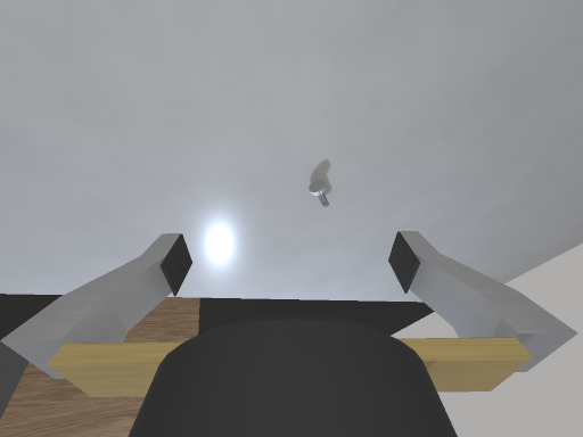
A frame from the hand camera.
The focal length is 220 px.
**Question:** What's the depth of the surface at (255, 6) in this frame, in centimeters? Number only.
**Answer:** 11

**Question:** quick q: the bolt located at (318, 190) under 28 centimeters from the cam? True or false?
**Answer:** True.

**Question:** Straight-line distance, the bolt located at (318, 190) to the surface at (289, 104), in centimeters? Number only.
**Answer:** 7

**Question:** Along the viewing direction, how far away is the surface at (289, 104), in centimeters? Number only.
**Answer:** 14

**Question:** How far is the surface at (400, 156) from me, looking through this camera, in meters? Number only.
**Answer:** 0.19

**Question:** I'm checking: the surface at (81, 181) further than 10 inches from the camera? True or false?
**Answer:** False.

